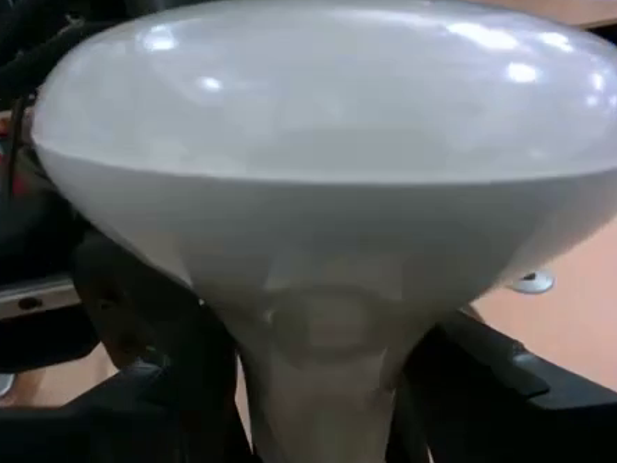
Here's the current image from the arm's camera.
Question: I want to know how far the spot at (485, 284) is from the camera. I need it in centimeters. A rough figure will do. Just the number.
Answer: 7

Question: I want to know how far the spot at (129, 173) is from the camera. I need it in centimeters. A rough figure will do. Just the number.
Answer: 6

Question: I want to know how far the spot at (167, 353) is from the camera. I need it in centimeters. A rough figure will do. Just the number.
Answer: 7

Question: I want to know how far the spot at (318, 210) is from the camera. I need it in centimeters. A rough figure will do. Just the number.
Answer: 6

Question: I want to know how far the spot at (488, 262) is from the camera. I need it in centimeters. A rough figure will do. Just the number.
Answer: 6

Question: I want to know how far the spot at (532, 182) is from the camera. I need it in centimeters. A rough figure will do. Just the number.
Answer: 6

